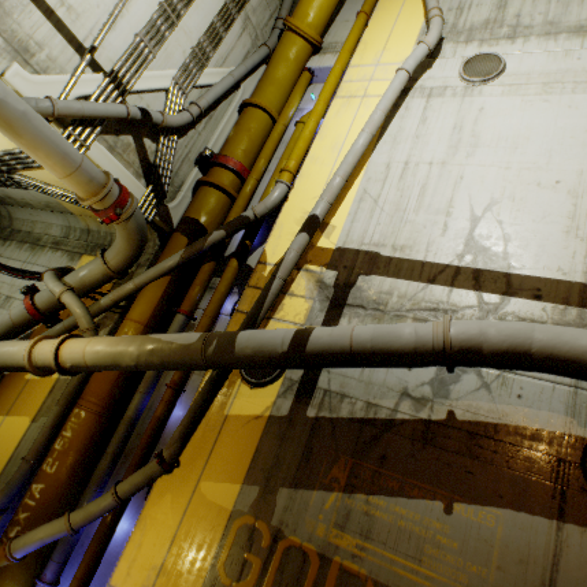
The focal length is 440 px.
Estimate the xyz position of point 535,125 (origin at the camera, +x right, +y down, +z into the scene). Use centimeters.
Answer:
(396, -275, 671)

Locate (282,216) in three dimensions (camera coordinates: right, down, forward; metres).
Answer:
(-0.17, -1.41, 7.97)

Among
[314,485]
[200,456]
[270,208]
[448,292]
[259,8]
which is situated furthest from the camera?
[259,8]

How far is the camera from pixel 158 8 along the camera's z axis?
7695mm

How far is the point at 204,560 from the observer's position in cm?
576

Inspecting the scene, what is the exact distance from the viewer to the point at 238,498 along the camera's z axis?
5.94m

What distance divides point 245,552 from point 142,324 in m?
4.00

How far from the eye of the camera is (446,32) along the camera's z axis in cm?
857

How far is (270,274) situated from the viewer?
746cm

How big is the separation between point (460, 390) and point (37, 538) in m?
5.84

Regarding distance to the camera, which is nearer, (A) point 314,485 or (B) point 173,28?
(A) point 314,485

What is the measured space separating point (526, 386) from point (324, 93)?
650 centimetres

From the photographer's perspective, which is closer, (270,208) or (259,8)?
(270,208)

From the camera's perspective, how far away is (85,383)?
7860 millimetres

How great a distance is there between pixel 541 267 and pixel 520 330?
1899 millimetres

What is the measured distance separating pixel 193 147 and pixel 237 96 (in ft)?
5.81

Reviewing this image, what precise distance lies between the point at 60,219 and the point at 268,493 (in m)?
7.88

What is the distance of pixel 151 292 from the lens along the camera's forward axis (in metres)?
8.02

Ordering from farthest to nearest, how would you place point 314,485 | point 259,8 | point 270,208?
point 259,8 > point 270,208 > point 314,485

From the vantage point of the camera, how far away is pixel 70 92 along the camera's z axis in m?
6.73

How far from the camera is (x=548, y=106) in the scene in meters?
6.78

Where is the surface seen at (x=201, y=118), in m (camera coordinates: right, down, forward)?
(-1.85, -3.64, 9.14)

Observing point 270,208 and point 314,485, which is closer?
point 314,485
